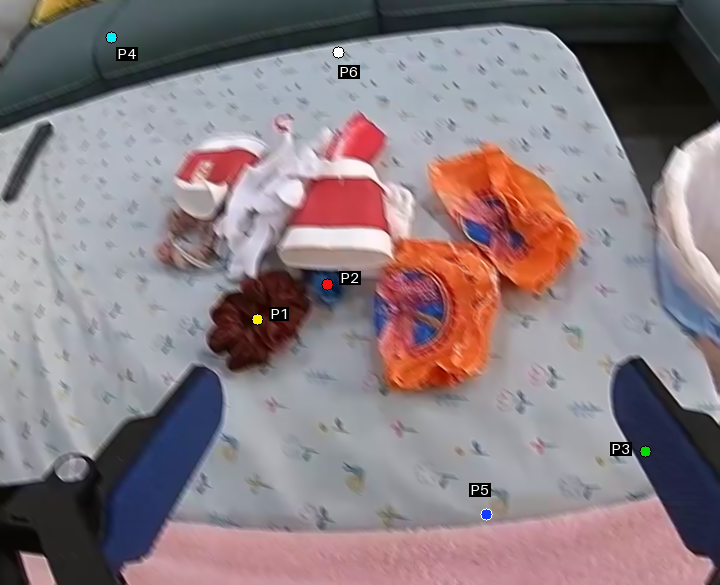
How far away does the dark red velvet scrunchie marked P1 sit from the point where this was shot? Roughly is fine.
It's roughly 38cm from the lens.

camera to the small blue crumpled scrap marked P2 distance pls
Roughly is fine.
39cm, roughly.

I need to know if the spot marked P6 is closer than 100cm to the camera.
Yep.

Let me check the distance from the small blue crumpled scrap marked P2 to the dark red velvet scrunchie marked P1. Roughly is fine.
The distance is about 6cm.

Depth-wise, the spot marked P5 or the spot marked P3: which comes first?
That would be the spot marked P3.

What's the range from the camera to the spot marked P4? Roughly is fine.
About 94cm.

